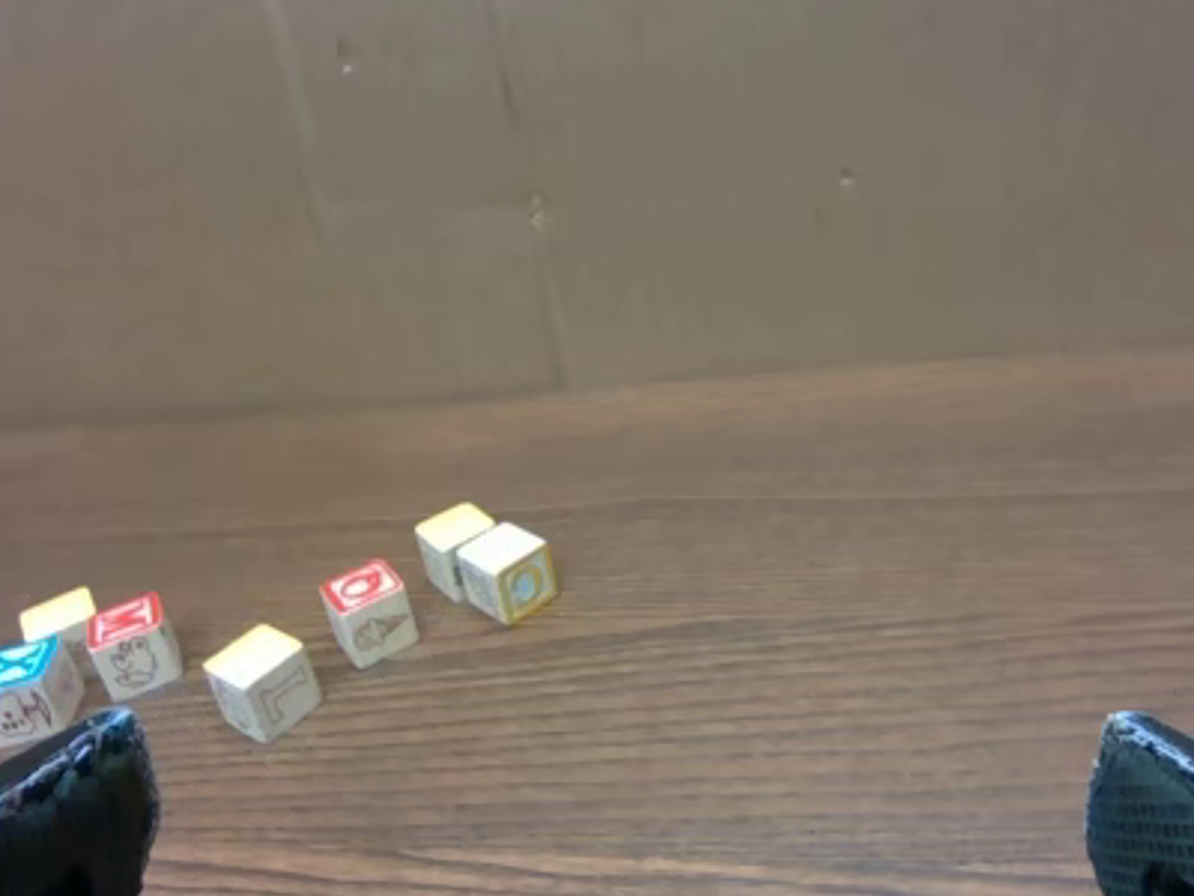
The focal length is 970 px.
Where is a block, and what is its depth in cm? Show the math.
Position in the image: (261, 679)
Endpoints: (222, 713), (305, 654)
Apparent size = √((305 - 222)² + (713 - 654)²) = 102 px
True size ≈ 3.9 cm
Depth = focal length · true size / apparent size = 970 · 3.9 / 102 = 37.1 cm
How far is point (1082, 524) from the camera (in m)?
0.42
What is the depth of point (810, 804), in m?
0.31
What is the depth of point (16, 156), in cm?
66.8
